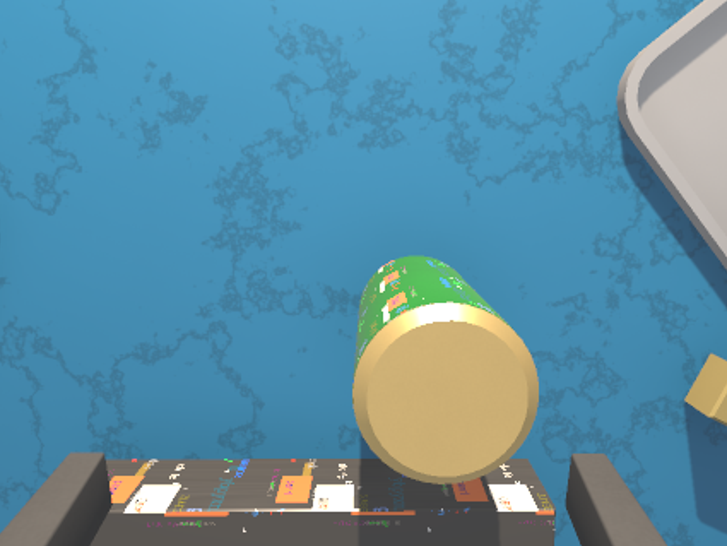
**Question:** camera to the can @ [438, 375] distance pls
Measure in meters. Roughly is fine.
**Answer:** 0.19 meters

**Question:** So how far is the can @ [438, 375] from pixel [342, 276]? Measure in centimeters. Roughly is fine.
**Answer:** 14 centimeters

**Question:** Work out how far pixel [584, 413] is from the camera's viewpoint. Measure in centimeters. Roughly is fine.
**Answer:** 33 centimeters

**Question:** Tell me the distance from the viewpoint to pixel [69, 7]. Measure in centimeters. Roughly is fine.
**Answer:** 30 centimeters

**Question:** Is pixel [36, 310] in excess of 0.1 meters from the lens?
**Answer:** Yes

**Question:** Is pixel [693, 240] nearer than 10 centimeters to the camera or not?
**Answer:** No

